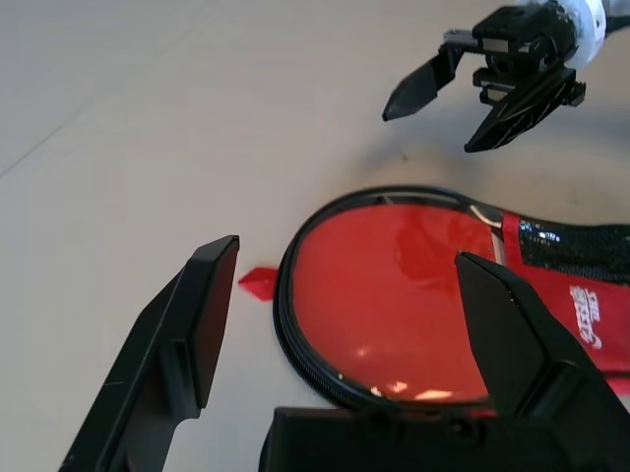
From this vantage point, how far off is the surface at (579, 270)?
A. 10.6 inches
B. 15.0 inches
A.
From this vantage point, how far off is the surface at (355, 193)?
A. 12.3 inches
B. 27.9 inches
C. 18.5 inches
A.
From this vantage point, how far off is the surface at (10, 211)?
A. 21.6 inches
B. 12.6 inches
B.
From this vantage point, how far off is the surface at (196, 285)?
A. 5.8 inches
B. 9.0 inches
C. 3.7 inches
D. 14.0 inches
C.
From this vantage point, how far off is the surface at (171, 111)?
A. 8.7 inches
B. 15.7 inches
B.
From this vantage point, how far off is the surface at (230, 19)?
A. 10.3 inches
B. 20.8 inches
B.
